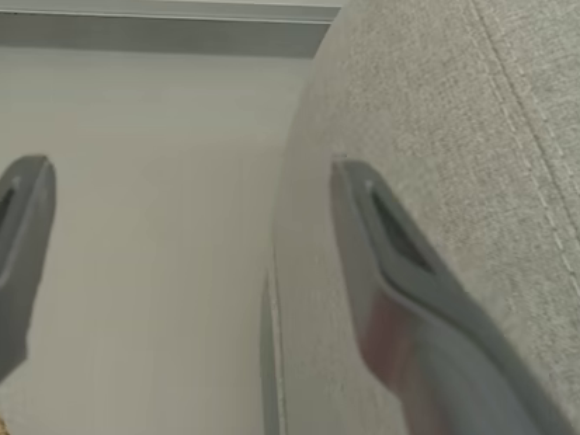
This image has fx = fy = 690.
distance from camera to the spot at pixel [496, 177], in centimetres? Its depth is about 20.9 centimetres.
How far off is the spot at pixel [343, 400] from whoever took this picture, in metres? 0.248 metres.
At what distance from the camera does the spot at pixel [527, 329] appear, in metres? Roughly 0.185 metres.
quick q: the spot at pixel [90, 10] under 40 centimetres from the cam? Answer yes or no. no
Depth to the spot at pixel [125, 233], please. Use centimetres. Close to 55.0 centimetres.
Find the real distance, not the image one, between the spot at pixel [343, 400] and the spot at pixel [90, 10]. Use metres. Close to 0.492 metres.
